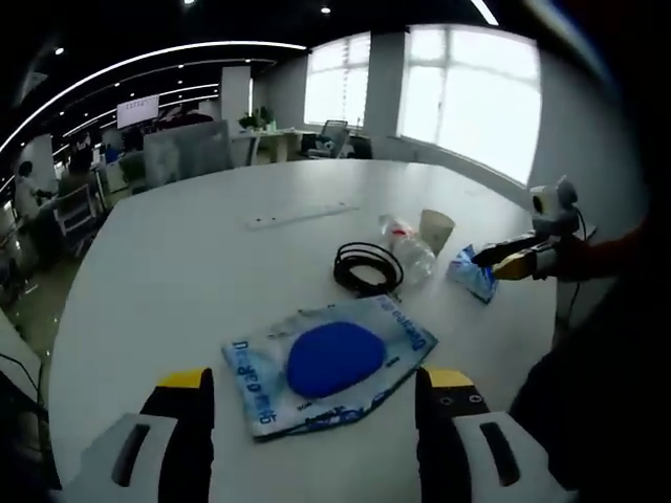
* **3D dist point (341, 87) to point (276, 304):** 4.1 m.
* **range to point (321, 113):** 3.5 m.
* **less depth (point (399, 136) vs point (394, 388)):** Point (394, 388).
* **point (263, 124) distance from viewpoint:** 2.9 m.
* **point (276, 304) z distance from camera:** 0.3 m.
* **point (346, 442) vs point (341, 87) nearer:** Point (346, 442).
* **direct distance point (263, 124)–point (394, 388):** 3.7 m.
